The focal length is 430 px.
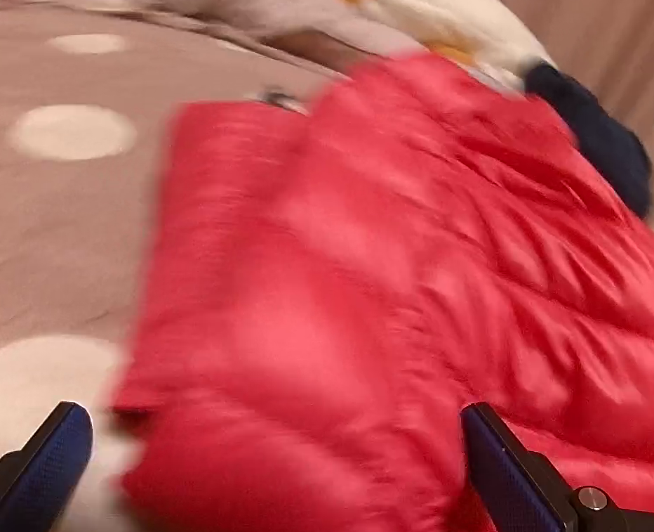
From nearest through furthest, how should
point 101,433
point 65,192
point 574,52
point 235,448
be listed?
1. point 235,448
2. point 101,433
3. point 65,192
4. point 574,52

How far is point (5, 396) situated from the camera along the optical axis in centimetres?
9.8

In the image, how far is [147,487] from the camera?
0.268 ft

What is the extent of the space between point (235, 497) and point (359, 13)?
73.2 centimetres

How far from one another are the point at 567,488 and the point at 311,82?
456mm

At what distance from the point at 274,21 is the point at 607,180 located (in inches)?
22.25

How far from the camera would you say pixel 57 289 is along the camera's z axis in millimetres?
135

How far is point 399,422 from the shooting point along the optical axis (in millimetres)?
92

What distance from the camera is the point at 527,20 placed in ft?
3.76

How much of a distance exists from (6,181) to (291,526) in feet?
0.62

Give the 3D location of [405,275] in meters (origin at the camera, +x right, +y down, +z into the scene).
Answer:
(0.022, 0.003, 0.118)

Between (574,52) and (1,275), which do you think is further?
(574,52)

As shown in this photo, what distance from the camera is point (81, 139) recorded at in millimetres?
207

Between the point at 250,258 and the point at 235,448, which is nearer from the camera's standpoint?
the point at 235,448

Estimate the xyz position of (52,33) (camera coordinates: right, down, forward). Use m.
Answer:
(-0.252, -0.227, 0.308)

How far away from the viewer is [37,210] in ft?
0.51

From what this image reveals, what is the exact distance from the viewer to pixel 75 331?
127 millimetres

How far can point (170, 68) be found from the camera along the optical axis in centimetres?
33.4

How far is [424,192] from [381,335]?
2.34 inches

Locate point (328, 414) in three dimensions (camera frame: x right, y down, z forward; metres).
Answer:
(0.001, 0.031, 0.087)

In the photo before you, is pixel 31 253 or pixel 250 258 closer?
pixel 250 258

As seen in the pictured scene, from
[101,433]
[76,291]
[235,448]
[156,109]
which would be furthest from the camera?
[156,109]

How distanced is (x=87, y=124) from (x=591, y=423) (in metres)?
0.29
